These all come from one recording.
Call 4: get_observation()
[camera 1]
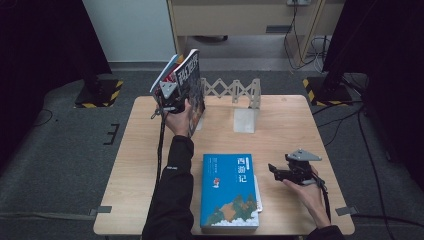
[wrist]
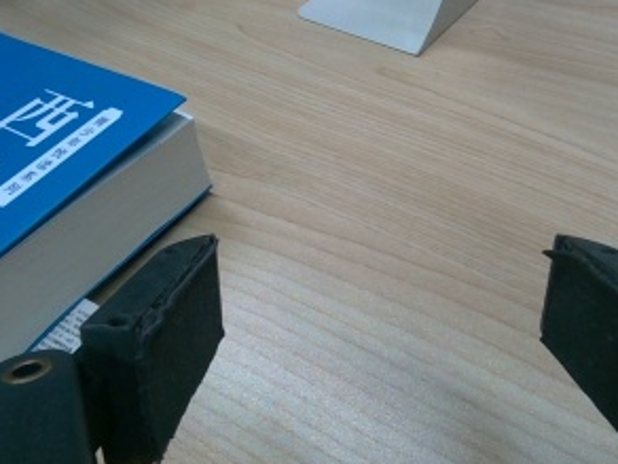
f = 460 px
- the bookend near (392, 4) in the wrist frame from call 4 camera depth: 27 centimeters.
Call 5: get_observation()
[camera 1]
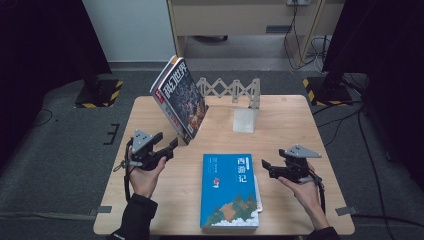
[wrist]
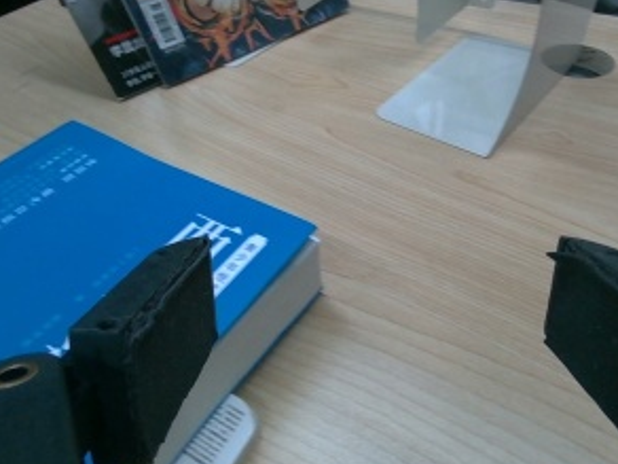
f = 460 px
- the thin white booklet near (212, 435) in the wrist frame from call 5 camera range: 17 centimeters.
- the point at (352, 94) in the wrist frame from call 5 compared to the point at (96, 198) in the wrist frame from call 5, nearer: The point at (96, 198) in the wrist frame from call 5.
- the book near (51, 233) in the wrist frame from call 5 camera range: 20 centimeters.
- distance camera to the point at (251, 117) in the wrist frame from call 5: 32 centimeters.
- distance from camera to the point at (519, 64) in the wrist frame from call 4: 22 centimeters.
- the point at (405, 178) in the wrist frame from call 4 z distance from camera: 18 centimeters.
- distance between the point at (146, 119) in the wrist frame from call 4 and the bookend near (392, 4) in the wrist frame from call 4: 18 centimeters.
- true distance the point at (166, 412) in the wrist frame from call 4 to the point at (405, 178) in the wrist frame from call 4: 14 centimeters.
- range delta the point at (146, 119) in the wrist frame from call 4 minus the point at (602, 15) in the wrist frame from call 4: -10 centimeters.
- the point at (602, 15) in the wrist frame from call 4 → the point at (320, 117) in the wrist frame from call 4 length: 18 centimeters.
